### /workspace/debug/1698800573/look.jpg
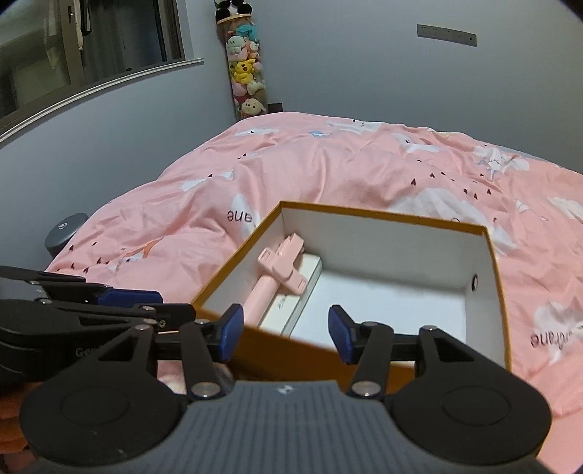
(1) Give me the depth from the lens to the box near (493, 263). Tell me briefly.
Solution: Roughly 0.238m from the viewpoint.
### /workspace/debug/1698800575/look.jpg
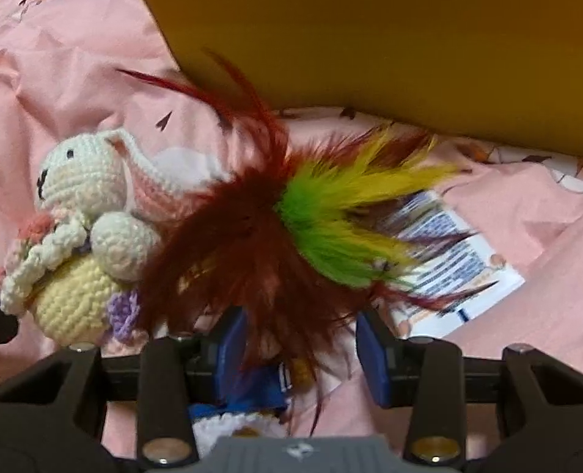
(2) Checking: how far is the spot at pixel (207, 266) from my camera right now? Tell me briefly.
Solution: Its depth is about 0.190m.
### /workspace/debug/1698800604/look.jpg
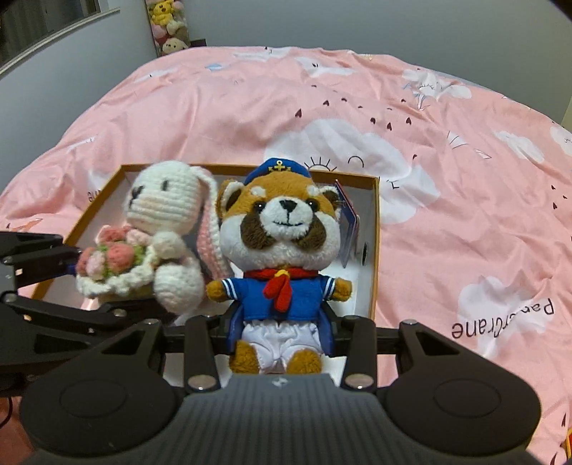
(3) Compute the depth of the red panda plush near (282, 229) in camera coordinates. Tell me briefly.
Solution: Depth: 0.121m.
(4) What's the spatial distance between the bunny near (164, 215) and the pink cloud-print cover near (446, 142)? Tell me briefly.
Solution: About 0.435m apart.
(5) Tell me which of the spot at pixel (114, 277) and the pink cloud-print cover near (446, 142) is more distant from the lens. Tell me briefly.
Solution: The pink cloud-print cover near (446, 142).
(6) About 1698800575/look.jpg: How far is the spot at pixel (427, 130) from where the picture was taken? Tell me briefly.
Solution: Depth: 0.267m.
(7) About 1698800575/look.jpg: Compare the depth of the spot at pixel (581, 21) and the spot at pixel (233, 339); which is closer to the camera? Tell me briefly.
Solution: Should be the spot at pixel (233, 339).
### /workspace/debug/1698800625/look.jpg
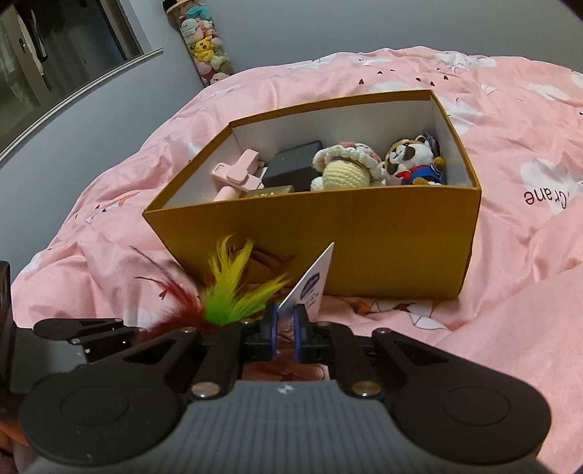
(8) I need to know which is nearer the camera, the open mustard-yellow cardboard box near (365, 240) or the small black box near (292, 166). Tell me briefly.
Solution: That would be the open mustard-yellow cardboard box.
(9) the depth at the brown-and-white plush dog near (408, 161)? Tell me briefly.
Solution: It's about 0.274m away.
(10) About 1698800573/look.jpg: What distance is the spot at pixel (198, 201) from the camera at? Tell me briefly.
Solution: Looks like 0.499m.
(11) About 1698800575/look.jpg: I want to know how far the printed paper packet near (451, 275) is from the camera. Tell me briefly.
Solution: Estimated at 0.192m.
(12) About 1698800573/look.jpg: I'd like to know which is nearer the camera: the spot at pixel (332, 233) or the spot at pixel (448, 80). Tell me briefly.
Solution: Going with the spot at pixel (332, 233).
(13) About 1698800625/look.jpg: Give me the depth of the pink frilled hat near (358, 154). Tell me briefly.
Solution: Looks like 0.263m.
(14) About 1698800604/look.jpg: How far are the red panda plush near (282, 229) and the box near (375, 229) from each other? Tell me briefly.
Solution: roughly 0.085m
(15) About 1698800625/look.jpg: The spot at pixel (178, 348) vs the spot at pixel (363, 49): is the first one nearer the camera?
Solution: Yes
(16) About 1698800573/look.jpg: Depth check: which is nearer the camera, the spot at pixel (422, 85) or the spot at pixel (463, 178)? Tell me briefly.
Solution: Pretty sure it's the spot at pixel (463, 178).
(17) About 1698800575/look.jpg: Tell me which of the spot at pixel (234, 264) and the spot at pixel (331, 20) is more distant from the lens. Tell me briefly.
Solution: the spot at pixel (331, 20)
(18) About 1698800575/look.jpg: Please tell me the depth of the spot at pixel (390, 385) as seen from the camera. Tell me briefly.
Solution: 0.093m, roughly.
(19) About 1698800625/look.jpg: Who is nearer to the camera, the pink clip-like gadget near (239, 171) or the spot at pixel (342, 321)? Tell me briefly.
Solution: the spot at pixel (342, 321)
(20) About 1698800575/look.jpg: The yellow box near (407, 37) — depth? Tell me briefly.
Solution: 0.216m.
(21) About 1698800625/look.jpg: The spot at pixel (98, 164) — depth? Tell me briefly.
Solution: Depth: 1.181m.
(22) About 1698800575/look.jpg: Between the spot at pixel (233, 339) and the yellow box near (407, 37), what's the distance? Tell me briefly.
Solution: Straight line: 0.182m.
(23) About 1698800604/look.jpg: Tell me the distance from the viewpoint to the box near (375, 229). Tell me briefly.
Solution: It's about 0.178m away.
